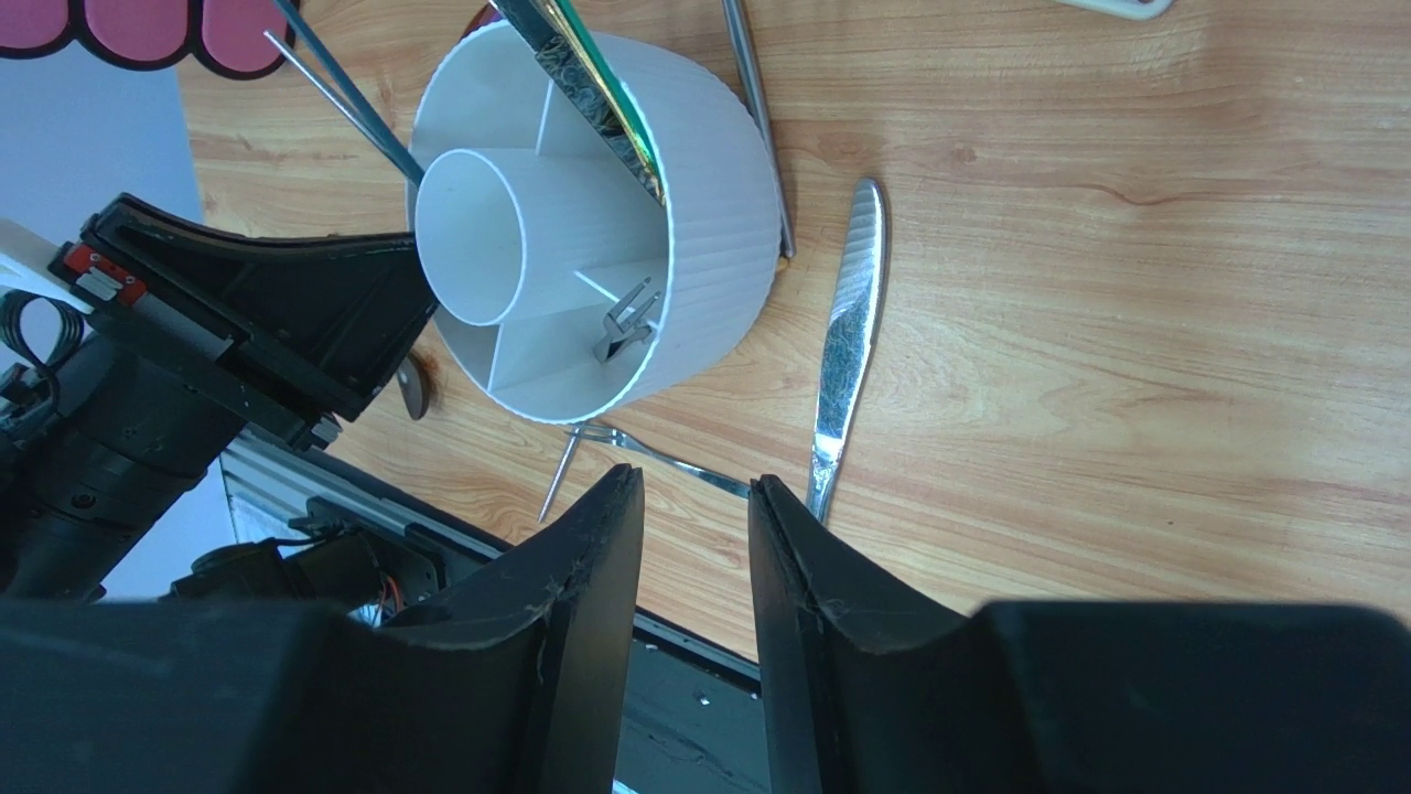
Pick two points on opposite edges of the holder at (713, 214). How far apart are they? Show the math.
Physical span ≈ 14.0 cm
Opposite edges: (419, 253), (772, 161)
Span in the image = √((772 - 419)² + (253 - 161)²) = 365 px
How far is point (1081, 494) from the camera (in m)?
0.265
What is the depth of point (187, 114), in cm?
62.9
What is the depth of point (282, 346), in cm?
25.2
